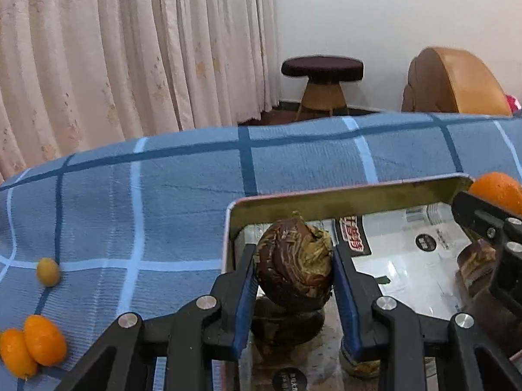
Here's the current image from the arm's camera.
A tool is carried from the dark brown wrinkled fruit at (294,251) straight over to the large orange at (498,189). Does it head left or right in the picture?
Right.
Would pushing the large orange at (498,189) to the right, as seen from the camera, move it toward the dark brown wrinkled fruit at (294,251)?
No.
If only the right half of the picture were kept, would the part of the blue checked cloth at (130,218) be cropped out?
Yes.
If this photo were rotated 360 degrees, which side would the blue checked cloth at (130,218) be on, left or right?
Left.
